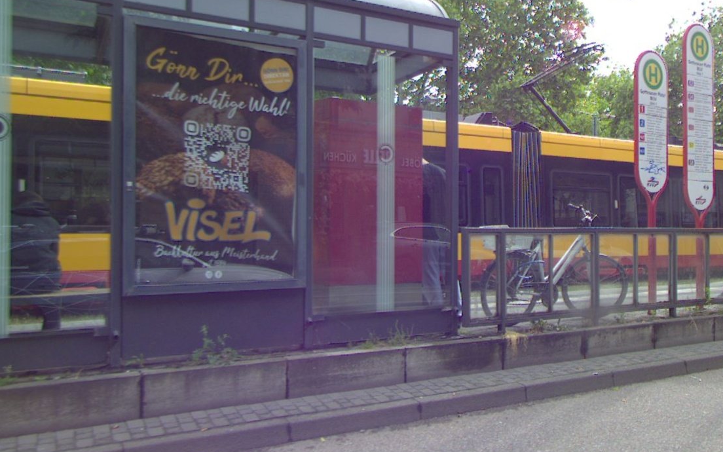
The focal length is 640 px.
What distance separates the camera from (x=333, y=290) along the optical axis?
5401 millimetres

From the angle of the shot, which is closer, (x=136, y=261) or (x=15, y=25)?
(x=136, y=261)

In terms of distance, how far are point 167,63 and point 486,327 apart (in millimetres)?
3480

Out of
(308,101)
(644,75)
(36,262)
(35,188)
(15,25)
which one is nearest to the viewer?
(35,188)

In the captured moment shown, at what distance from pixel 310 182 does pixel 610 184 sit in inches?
418

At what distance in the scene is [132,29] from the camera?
4.54 meters

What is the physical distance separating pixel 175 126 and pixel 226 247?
93cm

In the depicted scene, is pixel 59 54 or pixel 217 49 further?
pixel 59 54

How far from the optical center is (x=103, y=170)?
177 inches

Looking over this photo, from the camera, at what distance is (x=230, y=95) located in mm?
4910

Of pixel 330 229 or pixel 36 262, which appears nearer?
pixel 36 262

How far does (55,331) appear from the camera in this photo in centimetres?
580

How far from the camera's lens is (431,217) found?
239 inches

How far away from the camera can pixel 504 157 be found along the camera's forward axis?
512 inches

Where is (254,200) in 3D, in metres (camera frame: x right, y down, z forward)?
(-0.82, -0.20, 5.08)

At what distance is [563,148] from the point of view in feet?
45.1

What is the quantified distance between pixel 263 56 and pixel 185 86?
62cm

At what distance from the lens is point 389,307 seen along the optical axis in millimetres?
5525

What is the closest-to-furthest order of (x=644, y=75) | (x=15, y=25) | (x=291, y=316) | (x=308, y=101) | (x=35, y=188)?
(x=35, y=188) < (x=291, y=316) < (x=308, y=101) < (x=15, y=25) < (x=644, y=75)

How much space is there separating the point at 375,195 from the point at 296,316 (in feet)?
3.89

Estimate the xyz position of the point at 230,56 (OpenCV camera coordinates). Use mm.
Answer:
(-955, -1195, 4838)

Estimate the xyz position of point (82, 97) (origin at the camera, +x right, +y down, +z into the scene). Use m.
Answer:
(-4.02, -1.80, 9.77)

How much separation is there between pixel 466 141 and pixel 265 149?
8.14 metres
